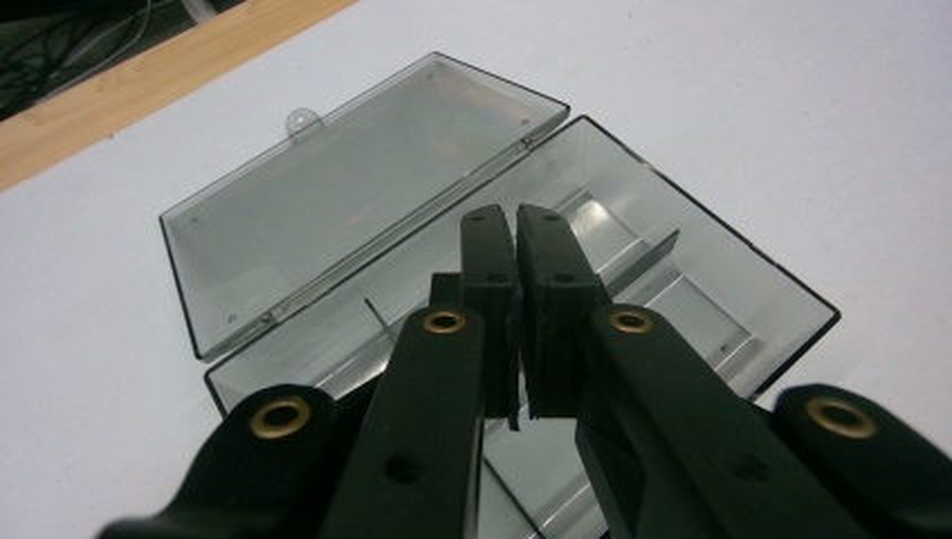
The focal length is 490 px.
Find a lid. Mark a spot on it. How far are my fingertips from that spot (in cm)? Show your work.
Where the fingertips would meet: at (497, 248), depth ≈ 10.8 cm
Lid: at (315, 207), depth ≈ 25.4 cm
Forward = object depth - fingertip depth = 25.4 - 10.8 = 14.6 cm
Right of the fingertips ≈ -8.9 cm
Down from the fingertips ≈ -2.8 cm
Straight-line distance = sqrt(forward^2 + right^2 + down^2) = sqrt(14.6^2 + (-8.9)^2 + (-2.8)^2) = 17.3 cm
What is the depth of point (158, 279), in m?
0.247
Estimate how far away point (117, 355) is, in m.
0.229
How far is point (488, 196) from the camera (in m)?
0.210
